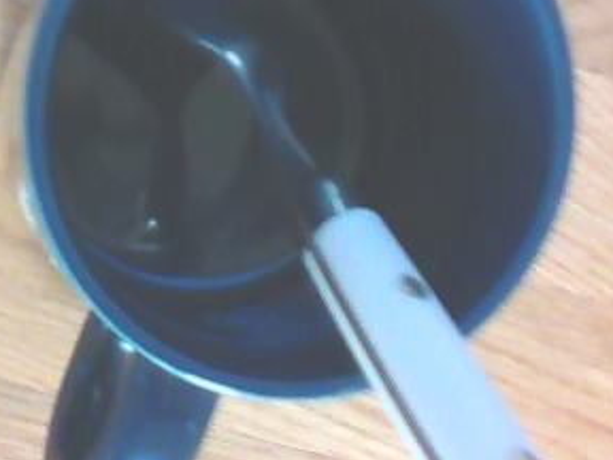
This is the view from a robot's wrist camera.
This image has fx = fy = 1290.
How far is the point at (11, 426) from me, looking through this camera? Tell me briefly.

27.1 centimeters.

Which of these is closer to the viewer: the point at (479, 109) or the point at (7, 454)? Answer in a sentence.

The point at (479, 109) is closer.

What's the camera's distance to the point at (450, 81)? Tell me briefly.

Roughly 23.6 centimeters.

What is the depth value of the point at (1, 39)? Answer in a sentence.

That's 26.4 centimeters.

Depth to the point at (388, 81), please. Answer in a sentence.

It's roughly 25.8 centimeters from the lens.

Report the point-to-point distance between the point at (388, 81) and the point at (11, 426). Answer in a sentence.

The distance is about 10.7 centimeters.

